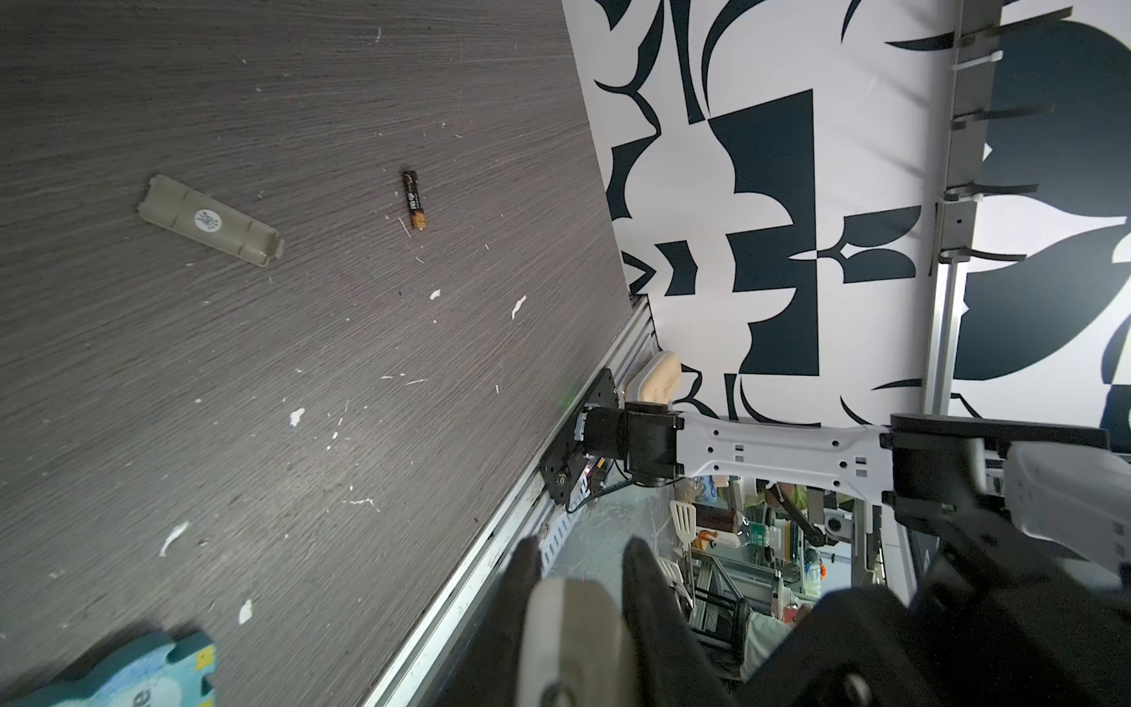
Side to side, the width of the beige battery cover is about 0.023 m.
The camera is separated from the beige battery cover by 0.207 m.
